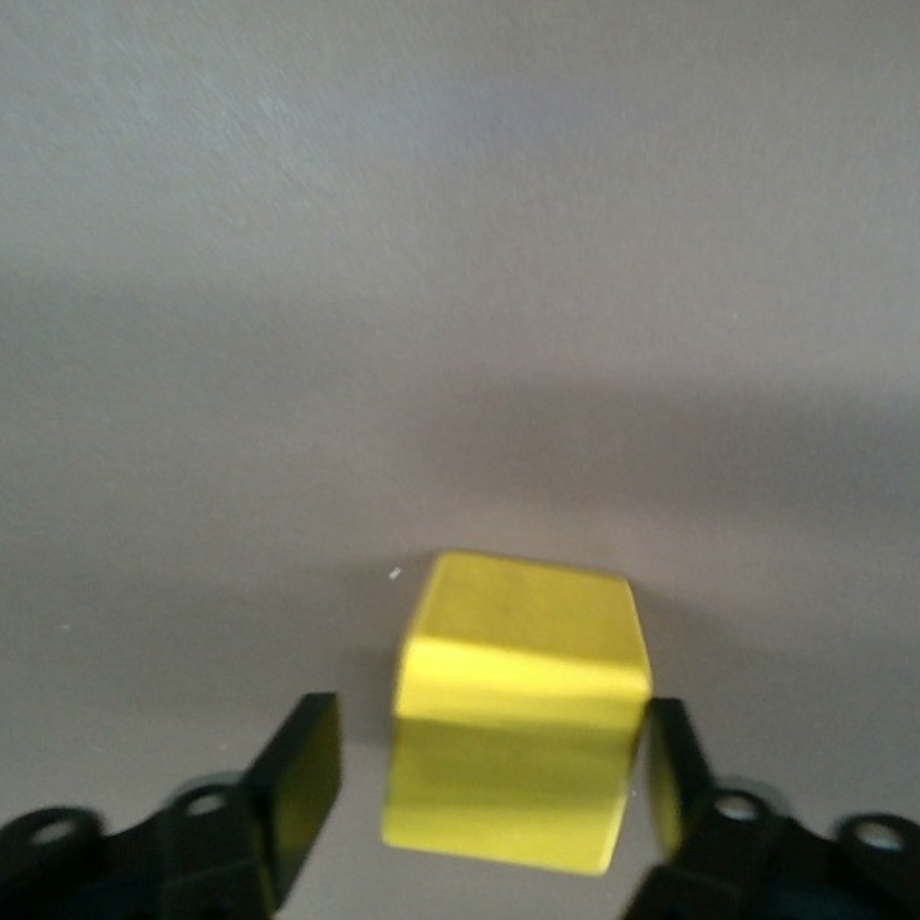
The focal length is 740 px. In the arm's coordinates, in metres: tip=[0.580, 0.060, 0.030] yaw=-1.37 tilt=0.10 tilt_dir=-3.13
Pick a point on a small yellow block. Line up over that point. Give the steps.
Small yellow block: at (524, 675)
Spot straight below the gripper: (498, 732)
Gap right in the picture ≈ 0.007 m
Gap up in the picture ≈ 0.019 m
Picture right, in the arm's axes = (cos(yaw), sin(yaw)) = (cos(-1.37), sin(-1.37)) = (0.199, -0.980)
Picture up, in the arm's axes = (-sin(yaw), cos(yaw)) = (0.980, 0.199)
Move = gap right × picture right + gap up × picture up = 0.007 × (0.199, -0.980) + 0.019 × (0.980, 0.199) = (0.020, -0.003) m
Goal = tip + move = (0.580, 0.060) + (0.020, -0.003) = (0.600, 0.057) m
Distance to move = √(0.020² + (-0.003)²) = 0.02022 m
Lined up before moving (within 0.02 m)? 0.02022 ≥ 0.02, so no
